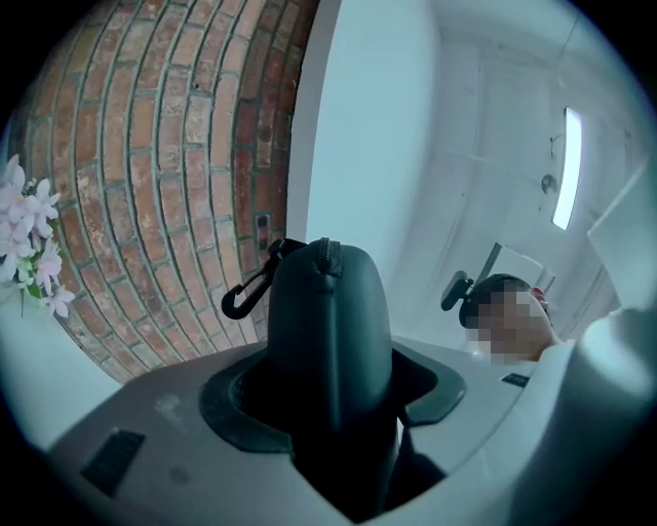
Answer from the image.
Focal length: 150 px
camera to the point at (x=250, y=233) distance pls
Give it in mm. The z-distance from the camera to the point at (x=250, y=233) is 424mm.
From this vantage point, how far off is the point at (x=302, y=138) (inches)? In this image, the depth of the point at (x=302, y=138) is roughly 12.8in.
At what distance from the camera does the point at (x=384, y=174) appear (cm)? The point at (x=384, y=174) lies at roughly 65.2cm from the camera.
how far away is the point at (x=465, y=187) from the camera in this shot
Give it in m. The distance between the lens and the point at (x=465, y=187) is 1.242m.
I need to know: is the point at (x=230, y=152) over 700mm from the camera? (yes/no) no
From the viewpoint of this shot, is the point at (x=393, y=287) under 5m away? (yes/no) yes
